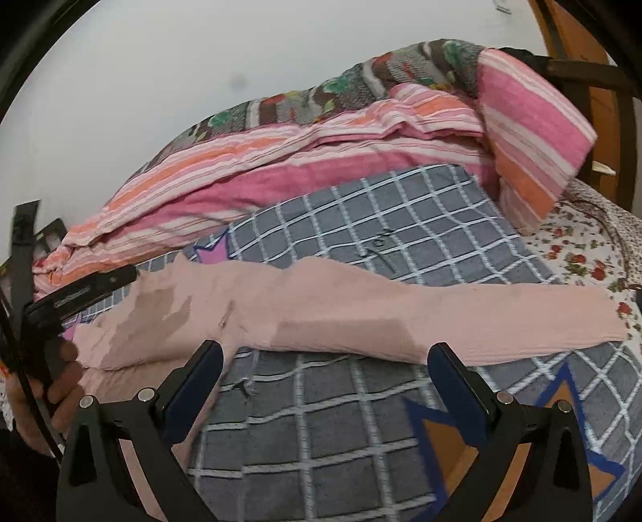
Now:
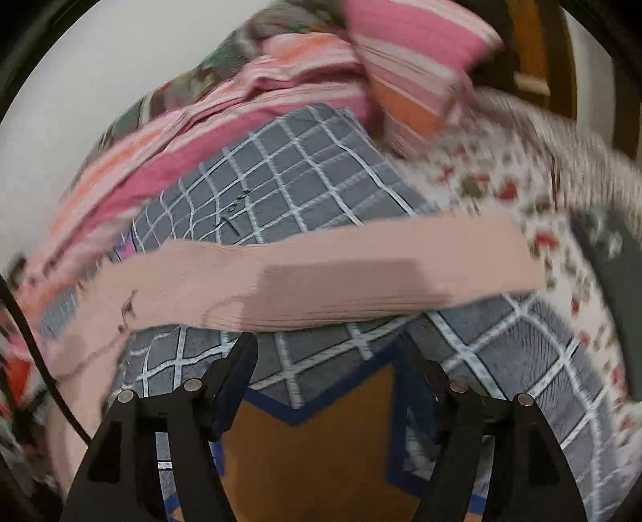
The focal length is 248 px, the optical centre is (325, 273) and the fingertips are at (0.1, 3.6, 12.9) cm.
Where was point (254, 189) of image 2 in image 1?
[398, 230]
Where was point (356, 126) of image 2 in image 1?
[484, 193]
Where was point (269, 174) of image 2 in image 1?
[410, 220]
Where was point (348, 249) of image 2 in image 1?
[512, 304]
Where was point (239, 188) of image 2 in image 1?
[377, 225]
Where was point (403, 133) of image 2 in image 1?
[521, 209]
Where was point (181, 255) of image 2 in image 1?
[330, 277]
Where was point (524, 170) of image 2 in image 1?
[607, 256]
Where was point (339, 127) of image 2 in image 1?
[472, 192]
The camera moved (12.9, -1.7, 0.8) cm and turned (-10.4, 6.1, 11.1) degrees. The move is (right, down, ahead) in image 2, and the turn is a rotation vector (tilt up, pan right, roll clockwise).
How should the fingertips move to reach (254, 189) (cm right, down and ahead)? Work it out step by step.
Match in image 1: (398, 230)
Lens distortion: too large to triangulate
Depth by eye ≈ 28.2 cm
Right of the camera ≈ -8.8 cm
Down from the camera ≈ -10.3 cm
From the fingertips = (right, down, depth) − fingertips = (-8.8, -10.3, 28.2) − (0.1, 3.6, 12.9) = (-8.9, -13.9, 15.3) cm
Between the fingers? no
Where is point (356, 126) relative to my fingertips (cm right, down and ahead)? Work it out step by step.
Match in image 1: (484, 193)
Lens distortion: too large to triangulate
Depth by eye ≈ 27.3 cm
Right of the camera ≈ 3.9 cm
Down from the camera ≈ -18.7 cm
From the fingertips = (right, down, depth) − fingertips = (3.9, -18.7, 27.3) − (0.1, 3.6, 12.9) = (3.8, -22.3, 14.4) cm
Between the fingers? no
